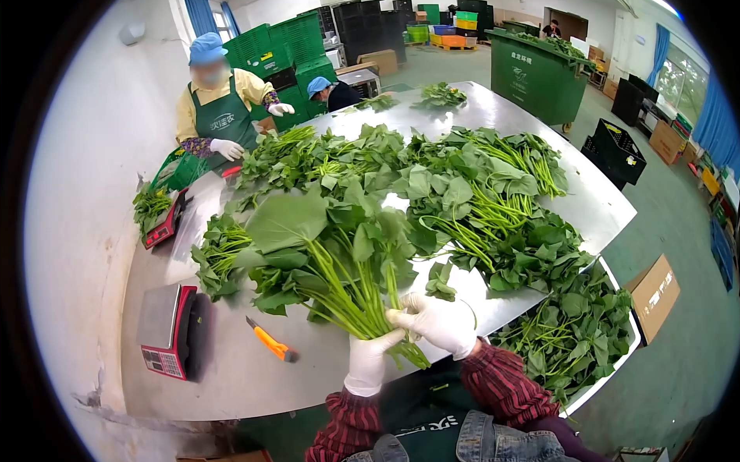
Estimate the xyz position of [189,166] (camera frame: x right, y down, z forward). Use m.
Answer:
(-1.384, -0.500, 1.391)

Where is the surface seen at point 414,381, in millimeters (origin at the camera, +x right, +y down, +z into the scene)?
(101, 369, 496)

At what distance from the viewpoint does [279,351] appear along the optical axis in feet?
1.616

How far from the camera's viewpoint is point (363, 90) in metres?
2.855

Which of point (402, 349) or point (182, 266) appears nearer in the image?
point (402, 349)

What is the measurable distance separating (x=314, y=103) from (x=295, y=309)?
240.1cm

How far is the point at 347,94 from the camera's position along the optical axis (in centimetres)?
190.6

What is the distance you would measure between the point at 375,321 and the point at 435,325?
93mm

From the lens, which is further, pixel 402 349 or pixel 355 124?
pixel 355 124

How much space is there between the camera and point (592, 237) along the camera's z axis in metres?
0.514

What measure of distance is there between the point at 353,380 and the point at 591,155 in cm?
276.8

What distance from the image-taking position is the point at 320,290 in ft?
1.014

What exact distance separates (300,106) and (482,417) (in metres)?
2.807

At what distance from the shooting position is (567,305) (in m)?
0.532

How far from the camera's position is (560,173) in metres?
0.658

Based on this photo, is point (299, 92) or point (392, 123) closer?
point (392, 123)

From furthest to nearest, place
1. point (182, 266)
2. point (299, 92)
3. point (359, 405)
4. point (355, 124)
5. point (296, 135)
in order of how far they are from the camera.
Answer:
1. point (299, 92)
2. point (355, 124)
3. point (296, 135)
4. point (182, 266)
5. point (359, 405)

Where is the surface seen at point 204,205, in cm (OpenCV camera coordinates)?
(-86.3, -14.3, 102.7)

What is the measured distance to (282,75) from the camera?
1.976 meters

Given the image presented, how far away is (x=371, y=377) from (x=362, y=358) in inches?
1.40

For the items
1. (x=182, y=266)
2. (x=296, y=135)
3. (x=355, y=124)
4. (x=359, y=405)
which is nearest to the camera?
(x=359, y=405)

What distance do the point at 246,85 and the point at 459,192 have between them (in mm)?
1264

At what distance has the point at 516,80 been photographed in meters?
1.899
